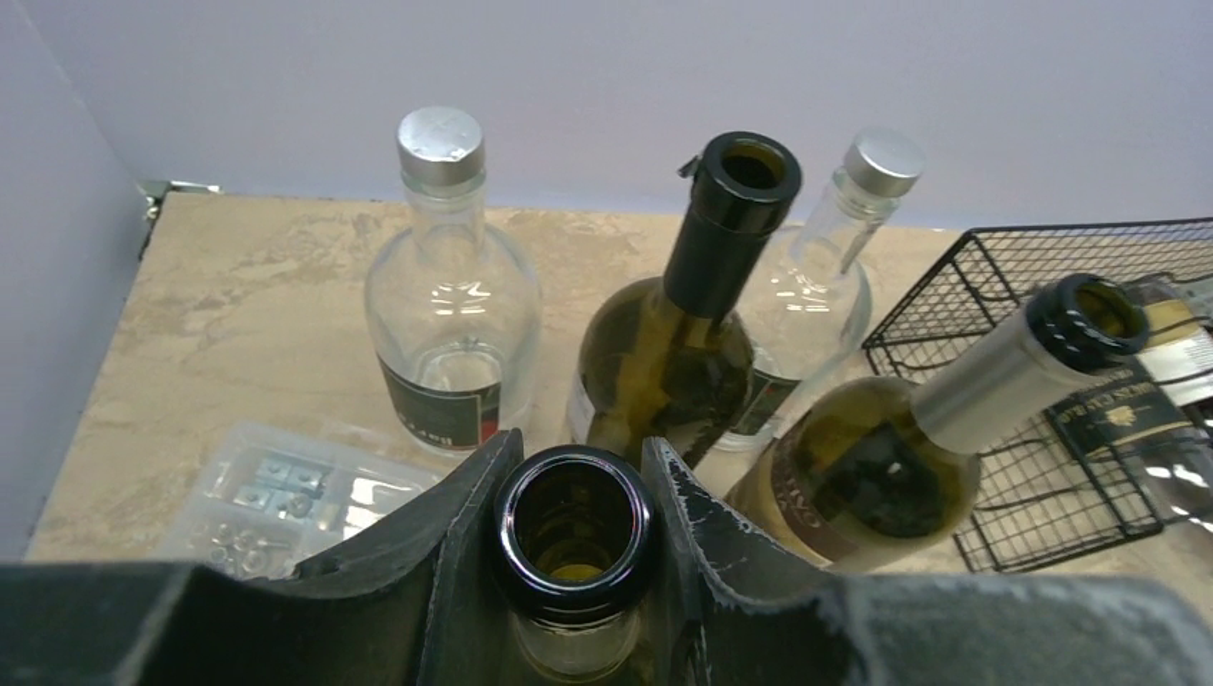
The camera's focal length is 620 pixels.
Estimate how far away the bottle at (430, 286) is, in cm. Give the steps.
Physical span ≈ 8.3 cm
Edges: (365, 307), (525, 256)
Span in pixels = sqrt((525 - 365)^2 + (307 - 256)^2) = 168 px
Distance = focal length * physical span / span in pixels = 620 * 8.3 / 168 = 30.6 cm
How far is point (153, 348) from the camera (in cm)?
42.0
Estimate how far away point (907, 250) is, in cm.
59.6
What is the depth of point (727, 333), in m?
0.236
